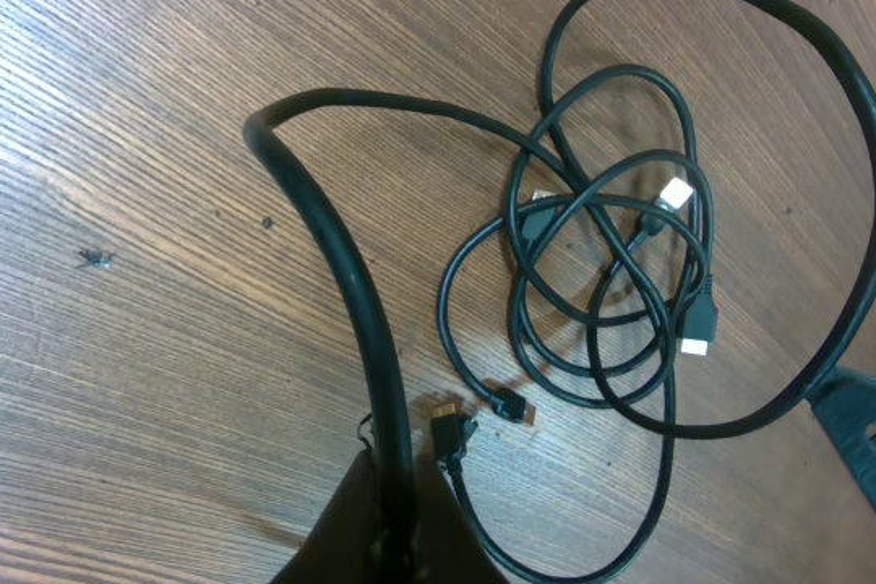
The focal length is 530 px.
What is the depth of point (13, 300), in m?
0.19
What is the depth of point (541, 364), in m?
0.30
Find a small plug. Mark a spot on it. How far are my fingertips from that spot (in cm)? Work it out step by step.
Where the fingertips would meet: pixel (395, 479), depth: about 9.5 cm
Small plug: pixel (699, 315), depth: about 32.3 cm
Forward = object depth - fingertip depth = 32.3 - 9.5 = 22.8 cm
Right of the fingertips: about 18.6 cm
Down from the fingertips: about -2.0 cm
Total distance = sqrt(forward^2 + right^2 + down^2) = sqrt(22.8^2 + 18.6^2 + (-2.0)^2) = 29.5 cm
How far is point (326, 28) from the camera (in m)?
0.22
